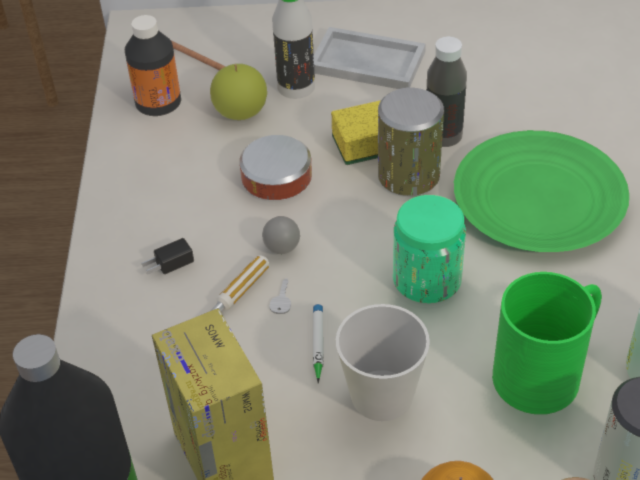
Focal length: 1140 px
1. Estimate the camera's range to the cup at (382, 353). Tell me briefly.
3.8 feet or so.
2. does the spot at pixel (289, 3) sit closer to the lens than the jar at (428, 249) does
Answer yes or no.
No.
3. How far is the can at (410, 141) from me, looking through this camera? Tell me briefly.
4.2 feet, roughly.
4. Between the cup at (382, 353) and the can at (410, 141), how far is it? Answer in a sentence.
I get 0.8 feet.
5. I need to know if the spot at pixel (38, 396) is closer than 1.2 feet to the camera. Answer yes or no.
No.
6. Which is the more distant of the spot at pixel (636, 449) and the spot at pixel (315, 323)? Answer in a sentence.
It's the spot at pixel (315, 323).
